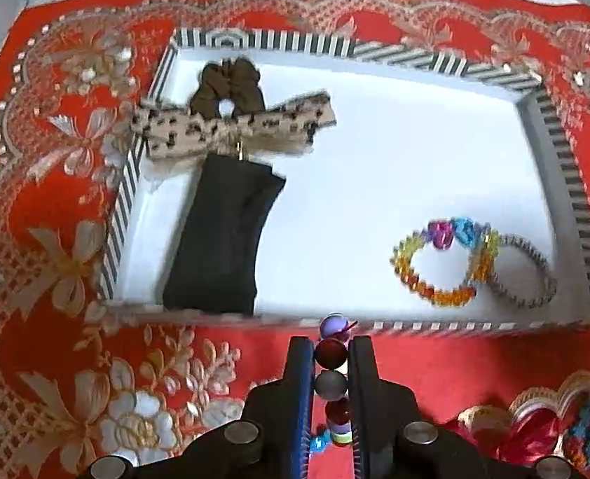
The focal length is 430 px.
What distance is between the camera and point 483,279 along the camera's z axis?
10.79 inches

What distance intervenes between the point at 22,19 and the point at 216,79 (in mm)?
287

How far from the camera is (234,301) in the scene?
232 mm

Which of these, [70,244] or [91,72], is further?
[91,72]

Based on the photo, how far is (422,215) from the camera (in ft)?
0.97

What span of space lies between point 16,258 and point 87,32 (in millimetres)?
238

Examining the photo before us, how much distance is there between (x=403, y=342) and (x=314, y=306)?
0.200ft

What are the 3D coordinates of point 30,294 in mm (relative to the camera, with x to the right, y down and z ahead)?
(-180, 37, 251)

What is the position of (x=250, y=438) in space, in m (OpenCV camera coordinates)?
(-0.009, 0.039, 0.078)

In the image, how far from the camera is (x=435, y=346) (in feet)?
0.85

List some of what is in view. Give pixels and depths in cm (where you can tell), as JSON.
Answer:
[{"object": "striped-rim white tray", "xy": [563, 161], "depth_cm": 30.2}, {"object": "silver bracelet", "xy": [525, 276]}, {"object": "leopard-print bow", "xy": [231, 125], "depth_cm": 29.3}, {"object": "black pouch", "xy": [219, 244], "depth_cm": 24.3}, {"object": "multicolour bead bracelet", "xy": [440, 262]}]

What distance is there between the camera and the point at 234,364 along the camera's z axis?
0.808 ft

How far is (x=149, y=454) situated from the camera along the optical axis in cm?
21.9

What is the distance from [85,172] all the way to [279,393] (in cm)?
26.3

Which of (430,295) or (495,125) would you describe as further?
(495,125)

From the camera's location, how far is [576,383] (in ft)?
0.82

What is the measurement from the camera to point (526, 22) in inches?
17.04

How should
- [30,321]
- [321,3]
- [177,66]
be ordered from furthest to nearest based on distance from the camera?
[321,3] → [177,66] → [30,321]
